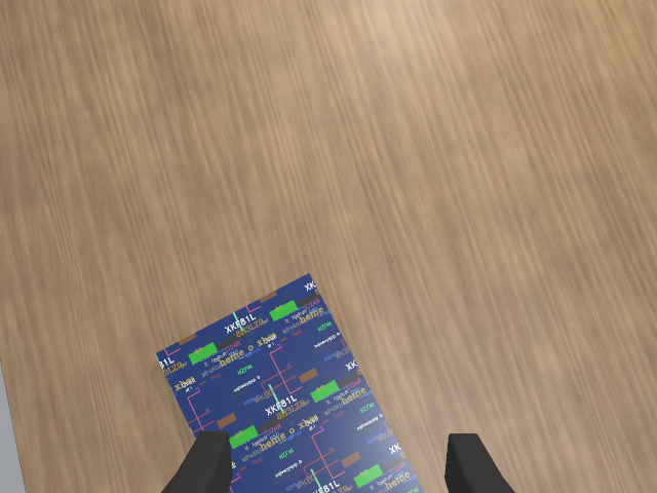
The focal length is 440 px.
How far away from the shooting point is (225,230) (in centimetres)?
43.3

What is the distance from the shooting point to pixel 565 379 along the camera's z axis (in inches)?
16.70

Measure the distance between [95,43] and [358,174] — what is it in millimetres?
308

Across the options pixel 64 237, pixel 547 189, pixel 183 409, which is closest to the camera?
pixel 183 409

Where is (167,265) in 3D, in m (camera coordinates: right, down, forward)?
(-0.157, 0.019, 0.425)

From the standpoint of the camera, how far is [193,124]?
448 millimetres

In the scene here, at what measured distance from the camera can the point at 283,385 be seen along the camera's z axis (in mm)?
398

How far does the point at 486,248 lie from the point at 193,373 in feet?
1.010

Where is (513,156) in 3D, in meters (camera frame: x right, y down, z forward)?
(0.194, -0.094, 0.457)

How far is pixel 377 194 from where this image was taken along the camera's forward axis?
44.5cm

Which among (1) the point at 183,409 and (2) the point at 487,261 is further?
(2) the point at 487,261

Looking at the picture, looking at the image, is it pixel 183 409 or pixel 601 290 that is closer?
pixel 183 409

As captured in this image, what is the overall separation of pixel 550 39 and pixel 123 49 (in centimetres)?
46.1

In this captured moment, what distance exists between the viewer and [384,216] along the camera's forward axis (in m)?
0.441

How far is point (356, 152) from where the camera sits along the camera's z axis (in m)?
0.450

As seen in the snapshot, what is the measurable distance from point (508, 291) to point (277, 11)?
38.2 centimetres

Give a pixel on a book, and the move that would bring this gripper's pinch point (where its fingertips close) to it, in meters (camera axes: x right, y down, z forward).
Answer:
(287,400), offset (-0.040, 0.075, 0.261)

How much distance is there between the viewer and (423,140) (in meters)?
0.455
